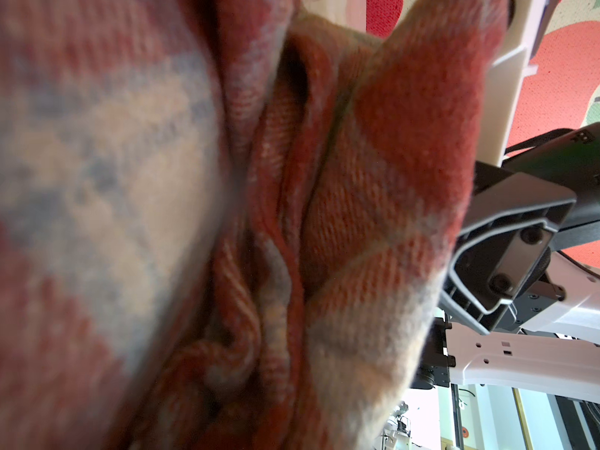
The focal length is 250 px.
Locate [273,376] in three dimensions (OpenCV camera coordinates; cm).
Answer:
(-0.7, 3.6, 6.5)

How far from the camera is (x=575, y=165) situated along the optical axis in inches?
5.76

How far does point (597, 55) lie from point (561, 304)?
39.0cm

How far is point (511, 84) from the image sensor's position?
0.101 m

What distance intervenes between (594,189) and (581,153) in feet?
0.076

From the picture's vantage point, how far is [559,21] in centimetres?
34.1

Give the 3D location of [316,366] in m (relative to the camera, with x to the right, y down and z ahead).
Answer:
(0.004, 0.034, 0.065)

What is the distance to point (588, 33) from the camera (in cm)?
34.4

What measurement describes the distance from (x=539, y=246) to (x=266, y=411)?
126 millimetres

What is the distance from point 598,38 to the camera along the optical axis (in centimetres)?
34.4

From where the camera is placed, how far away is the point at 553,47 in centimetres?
36.1

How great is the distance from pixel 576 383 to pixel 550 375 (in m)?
0.024

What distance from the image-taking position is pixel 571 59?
365 millimetres

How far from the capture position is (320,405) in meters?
0.062

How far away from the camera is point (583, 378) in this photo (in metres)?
0.290

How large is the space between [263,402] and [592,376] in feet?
1.400

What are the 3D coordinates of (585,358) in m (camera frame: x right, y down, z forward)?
(0.336, 0.147, 0.295)
